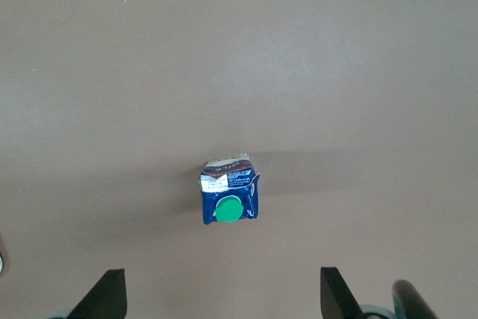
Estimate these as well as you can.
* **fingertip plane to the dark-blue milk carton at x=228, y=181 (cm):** 24.2
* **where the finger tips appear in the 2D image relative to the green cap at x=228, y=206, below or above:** below
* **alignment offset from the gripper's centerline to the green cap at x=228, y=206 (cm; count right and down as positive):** [-0.7, 3.4]
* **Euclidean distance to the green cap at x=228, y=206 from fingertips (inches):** 9.5
